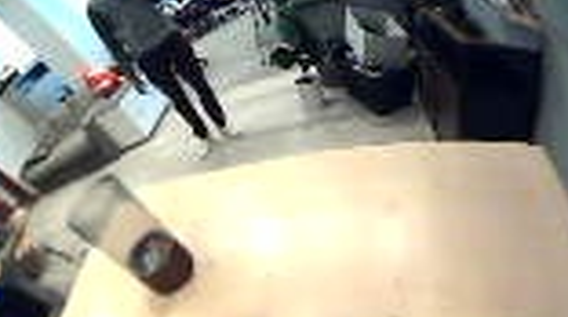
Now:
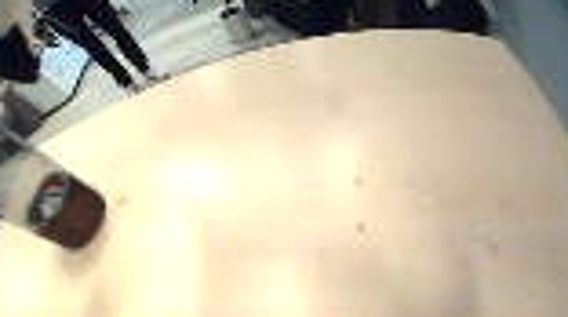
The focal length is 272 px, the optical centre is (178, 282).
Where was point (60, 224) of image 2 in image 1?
[160, 276]
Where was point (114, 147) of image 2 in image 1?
[204, 214]
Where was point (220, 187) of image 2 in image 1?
[292, 270]
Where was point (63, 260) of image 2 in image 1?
[149, 300]
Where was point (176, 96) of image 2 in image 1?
[261, 181]
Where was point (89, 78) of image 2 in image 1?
[167, 122]
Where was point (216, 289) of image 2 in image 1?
out of view
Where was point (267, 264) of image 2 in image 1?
out of view
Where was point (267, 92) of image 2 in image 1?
[339, 193]
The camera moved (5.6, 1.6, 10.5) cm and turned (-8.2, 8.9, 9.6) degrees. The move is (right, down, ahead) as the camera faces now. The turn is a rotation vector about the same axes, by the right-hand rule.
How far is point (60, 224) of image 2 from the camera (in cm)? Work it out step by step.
Match in image 1: (160, 276)
Lens distortion: too large to triangulate
Estimated depth ≈ 39.5 cm
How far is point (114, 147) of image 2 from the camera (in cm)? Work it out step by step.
Match in image 1: (204, 214)
Lens distortion: too large to triangulate
Estimated depth ≈ 49.8 cm
